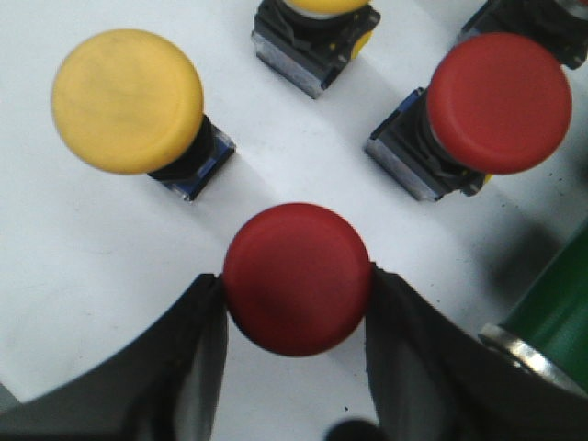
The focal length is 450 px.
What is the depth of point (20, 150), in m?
0.186
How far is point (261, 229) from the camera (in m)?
0.117
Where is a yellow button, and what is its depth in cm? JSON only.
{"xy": [128, 99], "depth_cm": 11.5}
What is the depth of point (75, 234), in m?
0.185
